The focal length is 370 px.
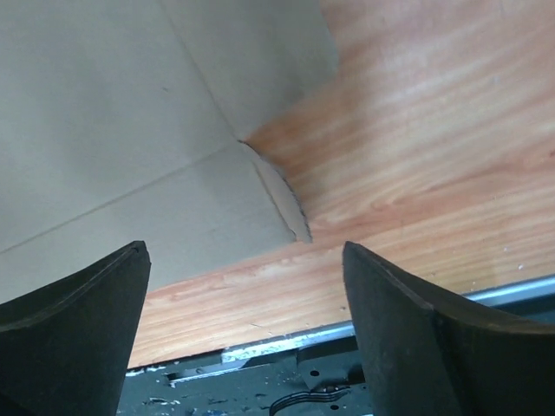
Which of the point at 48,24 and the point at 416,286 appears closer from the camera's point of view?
the point at 416,286

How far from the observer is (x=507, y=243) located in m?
0.197

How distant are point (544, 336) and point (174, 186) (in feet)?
0.542

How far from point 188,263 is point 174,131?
8.1cm

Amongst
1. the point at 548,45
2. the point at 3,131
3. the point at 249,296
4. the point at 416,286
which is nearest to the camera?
the point at 416,286

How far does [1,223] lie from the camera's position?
0.680ft

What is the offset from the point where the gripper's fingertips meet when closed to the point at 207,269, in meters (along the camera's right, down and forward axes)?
(-0.023, 0.019, 0.069)

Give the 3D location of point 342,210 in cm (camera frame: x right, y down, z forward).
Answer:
(3.2, 0.1, 19.1)

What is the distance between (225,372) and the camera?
0.870ft

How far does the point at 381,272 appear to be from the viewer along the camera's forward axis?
0.360ft

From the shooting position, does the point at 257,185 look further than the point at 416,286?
Yes

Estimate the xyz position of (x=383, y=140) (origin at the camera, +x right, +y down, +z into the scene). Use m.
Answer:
(0.047, -0.030, 0.171)

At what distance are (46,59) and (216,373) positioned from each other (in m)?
0.225

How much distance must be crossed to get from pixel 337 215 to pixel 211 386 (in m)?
0.173

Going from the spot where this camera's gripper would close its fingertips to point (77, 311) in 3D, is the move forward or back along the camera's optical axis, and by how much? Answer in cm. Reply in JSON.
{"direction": "back", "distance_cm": 6.4}

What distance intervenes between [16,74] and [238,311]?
175mm

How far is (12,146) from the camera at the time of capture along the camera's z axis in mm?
180

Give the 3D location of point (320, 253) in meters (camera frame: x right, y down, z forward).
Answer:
(0.023, 0.025, 0.207)

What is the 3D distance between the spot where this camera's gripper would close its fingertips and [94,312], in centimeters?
6.3

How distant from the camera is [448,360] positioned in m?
0.074

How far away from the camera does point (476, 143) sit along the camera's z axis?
0.558 feet

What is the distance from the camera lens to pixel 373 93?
160 millimetres

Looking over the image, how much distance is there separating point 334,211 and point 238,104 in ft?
0.235

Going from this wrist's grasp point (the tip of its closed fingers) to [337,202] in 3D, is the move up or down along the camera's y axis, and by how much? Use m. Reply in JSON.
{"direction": "up", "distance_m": 0.020}

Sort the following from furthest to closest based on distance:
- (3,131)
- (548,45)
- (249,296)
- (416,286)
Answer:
(249,296) → (3,131) → (548,45) → (416,286)

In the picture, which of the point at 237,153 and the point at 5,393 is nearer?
the point at 5,393

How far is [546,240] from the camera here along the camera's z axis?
195mm
